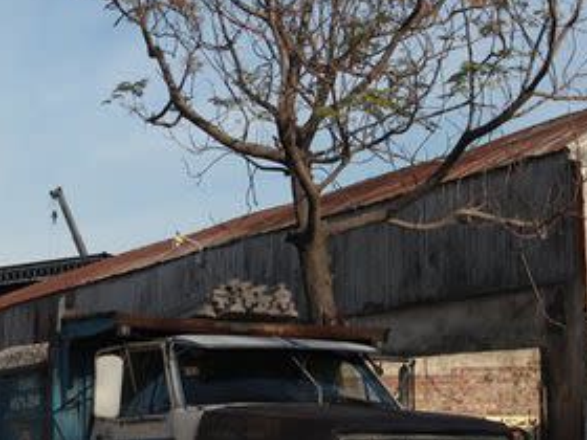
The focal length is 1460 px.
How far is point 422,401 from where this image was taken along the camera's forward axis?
22614mm

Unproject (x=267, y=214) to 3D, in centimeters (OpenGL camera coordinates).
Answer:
(-60, 11, -3350)

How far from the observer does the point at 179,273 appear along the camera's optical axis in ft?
105

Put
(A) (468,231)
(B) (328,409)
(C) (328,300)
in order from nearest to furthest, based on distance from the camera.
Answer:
1. (B) (328,409)
2. (C) (328,300)
3. (A) (468,231)

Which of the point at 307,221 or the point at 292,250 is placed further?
the point at 292,250

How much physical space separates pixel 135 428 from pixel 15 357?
3.95 meters

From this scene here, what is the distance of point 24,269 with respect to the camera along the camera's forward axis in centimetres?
4587

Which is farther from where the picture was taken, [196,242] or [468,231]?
[196,242]

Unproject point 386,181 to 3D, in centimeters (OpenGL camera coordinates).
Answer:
(182, 75, -2947)

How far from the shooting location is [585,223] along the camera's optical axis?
22655 mm

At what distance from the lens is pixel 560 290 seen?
75.0 ft

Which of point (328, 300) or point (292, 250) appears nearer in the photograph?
point (328, 300)

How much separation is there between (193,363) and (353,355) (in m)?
1.35

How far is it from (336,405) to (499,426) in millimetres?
1168

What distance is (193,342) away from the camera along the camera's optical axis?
1023 centimetres

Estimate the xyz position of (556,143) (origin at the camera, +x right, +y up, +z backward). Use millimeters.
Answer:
(4048, 1165, -23460)

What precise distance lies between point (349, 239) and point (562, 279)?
5.33 m

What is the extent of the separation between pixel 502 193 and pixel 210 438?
14.9 m

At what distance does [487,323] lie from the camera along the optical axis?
78.6 feet

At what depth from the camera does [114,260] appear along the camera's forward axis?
39937 mm

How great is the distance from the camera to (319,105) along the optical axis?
17743 mm

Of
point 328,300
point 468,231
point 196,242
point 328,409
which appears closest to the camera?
point 328,409

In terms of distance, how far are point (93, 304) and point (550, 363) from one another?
608 inches
